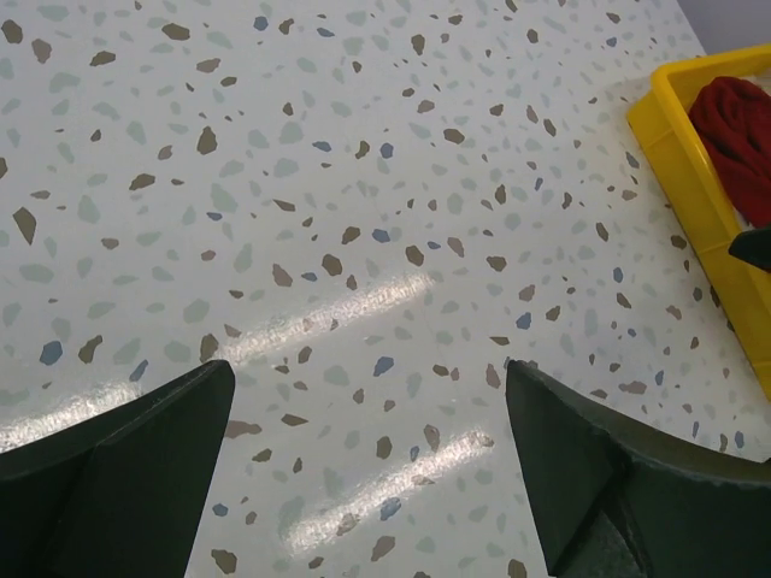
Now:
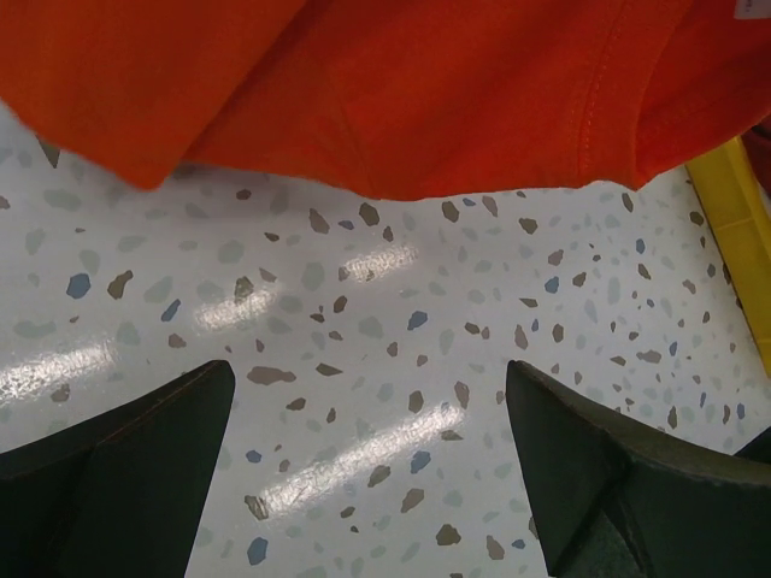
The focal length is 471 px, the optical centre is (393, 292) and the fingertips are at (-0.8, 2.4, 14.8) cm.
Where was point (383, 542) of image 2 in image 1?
out of view
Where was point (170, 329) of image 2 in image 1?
[138, 388]
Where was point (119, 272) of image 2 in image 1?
[90, 338]
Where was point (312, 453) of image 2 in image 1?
[279, 503]
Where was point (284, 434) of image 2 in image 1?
[251, 486]
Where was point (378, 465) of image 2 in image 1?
[346, 513]
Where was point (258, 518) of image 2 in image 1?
[225, 572]
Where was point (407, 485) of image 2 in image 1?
[377, 533]
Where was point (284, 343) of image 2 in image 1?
[249, 396]
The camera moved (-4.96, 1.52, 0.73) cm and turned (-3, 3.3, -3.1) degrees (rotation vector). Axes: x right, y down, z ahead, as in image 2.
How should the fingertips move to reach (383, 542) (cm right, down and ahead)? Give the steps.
In image 1: out of view, so can't triangulate
Depth ≈ 31.7 cm
Right of the camera ≈ -0.7 cm
Down from the camera ≈ 17.0 cm
From the fingertips = (right, down, depth) - fingertips = (-0.7, 17.0, 31.7) - (-0.8, 2.4, 14.8) = (0.1, 14.6, 16.9) cm
Is that point where the fingertips would close? no
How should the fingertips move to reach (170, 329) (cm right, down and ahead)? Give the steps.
In image 1: (138, 388)
Lens distortion: small
With the camera's turn undone = (138, 388) rotated by (3, -3.3, 3.1) degrees = (100, 350)
Disparity in x = 100 - 170 = -70 px
Pixels from centre = 100 - 393 = -293 px
Depth = (focal length · move right - pixels from centre · move ahead) / disparity = (471 · (-4.96) - (-293) · 0.73) / (-70) = (-2336.16 - (-213.89)) / (-70) = -2122.27 / (-70) = 30.3 cm
Right of the camera = (x - centre x) · depth / focal length = (170 - 393) · 30.3 / 471 = -14.3 cm
Down from the camera = (y - centre y) · depth / focal length = (329 - 292) · 30.3 / 471 = 2.4 cm
From the fingertips = (right, down, depth) - fingertips = (-14.3, 2.4, 30.3) - (-0.8, 2.4, 14.8) = (-13.5, 0.0, 15.5) cm
Is that point where the fingertips would close? no
